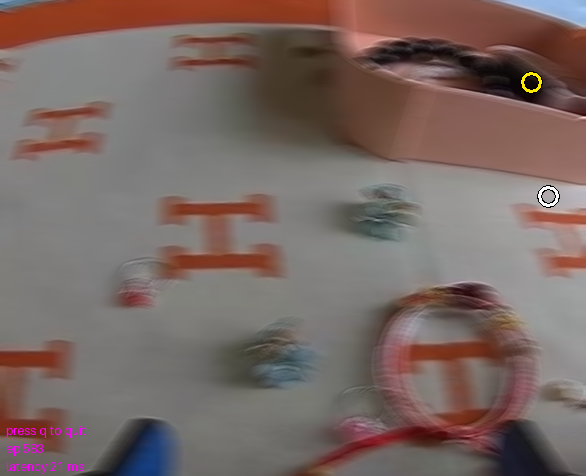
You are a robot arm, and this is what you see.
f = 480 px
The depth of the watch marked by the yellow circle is 25.0 cm.
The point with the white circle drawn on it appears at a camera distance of 23.1 cm.
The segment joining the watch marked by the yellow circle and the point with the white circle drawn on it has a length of 7.4 cm.
